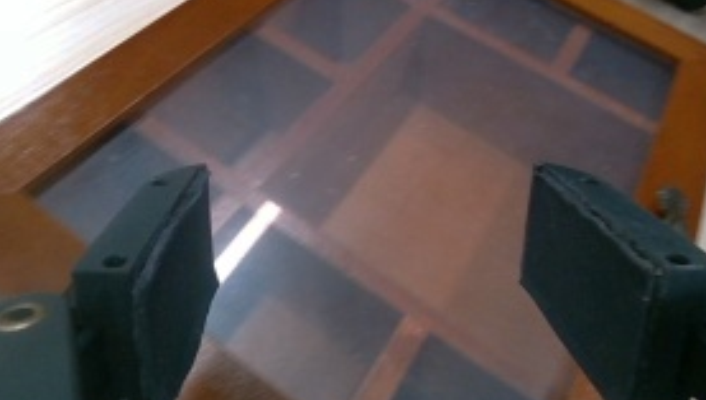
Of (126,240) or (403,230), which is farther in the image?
(403,230)

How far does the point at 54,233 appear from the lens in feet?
0.455

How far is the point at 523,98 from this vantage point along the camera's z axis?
8.87 inches

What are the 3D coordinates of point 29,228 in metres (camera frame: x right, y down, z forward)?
(-0.084, 0.007, 0.138)

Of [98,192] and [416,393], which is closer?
[416,393]

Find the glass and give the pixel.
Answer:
(439,156)

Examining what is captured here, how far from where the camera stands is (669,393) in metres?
0.076

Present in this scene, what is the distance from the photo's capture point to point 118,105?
0.167 m

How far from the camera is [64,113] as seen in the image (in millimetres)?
160

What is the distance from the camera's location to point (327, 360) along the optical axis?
144 mm

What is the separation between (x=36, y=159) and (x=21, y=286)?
3.9cm

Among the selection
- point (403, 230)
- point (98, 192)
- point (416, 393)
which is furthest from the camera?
point (403, 230)

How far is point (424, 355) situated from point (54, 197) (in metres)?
0.110

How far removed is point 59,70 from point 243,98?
0.375 feet

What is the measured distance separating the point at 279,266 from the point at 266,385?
3.7 cm

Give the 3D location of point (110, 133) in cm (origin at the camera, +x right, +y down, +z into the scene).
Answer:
(-7.4, -2.0, 16.4)

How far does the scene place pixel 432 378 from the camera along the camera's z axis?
14.1 cm

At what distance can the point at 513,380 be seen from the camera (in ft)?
0.499
